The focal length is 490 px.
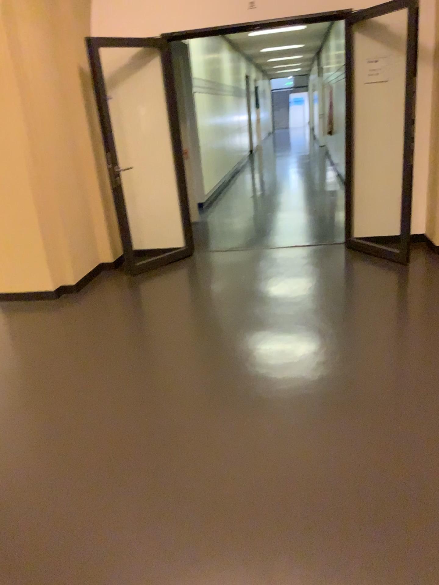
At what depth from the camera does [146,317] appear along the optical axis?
12.7 feet

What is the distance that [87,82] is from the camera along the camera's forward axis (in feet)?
15.4

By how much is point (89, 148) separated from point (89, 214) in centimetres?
65

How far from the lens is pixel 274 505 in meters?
1.93

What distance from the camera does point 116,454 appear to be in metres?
2.32

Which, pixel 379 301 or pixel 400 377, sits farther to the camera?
pixel 379 301

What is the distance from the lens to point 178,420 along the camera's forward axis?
254cm

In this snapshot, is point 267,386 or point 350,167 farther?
point 350,167

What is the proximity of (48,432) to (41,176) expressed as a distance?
2429mm

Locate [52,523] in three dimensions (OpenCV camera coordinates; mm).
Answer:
(-663, 948, 1952)

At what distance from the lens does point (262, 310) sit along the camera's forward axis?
3.77 meters

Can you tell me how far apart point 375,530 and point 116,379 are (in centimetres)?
174

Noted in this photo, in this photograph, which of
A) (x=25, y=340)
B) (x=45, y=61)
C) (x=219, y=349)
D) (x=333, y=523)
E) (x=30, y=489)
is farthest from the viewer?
(x=45, y=61)

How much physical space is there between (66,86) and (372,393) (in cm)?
374

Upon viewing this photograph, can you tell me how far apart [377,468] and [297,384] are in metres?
0.75

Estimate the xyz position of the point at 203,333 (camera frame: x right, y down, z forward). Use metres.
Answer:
(-0.11, 0.34, 3.50)

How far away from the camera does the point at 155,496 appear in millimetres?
2041

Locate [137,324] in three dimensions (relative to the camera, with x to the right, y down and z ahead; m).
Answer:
(-0.63, 0.30, 3.78)

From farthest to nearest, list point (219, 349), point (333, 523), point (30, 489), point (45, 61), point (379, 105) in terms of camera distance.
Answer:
point (379, 105) → point (45, 61) → point (219, 349) → point (30, 489) → point (333, 523)

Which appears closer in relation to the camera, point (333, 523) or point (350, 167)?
point (333, 523)

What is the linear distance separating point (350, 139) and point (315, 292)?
69.6 inches

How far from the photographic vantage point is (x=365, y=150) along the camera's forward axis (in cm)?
476

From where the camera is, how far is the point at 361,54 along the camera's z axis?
4.55m
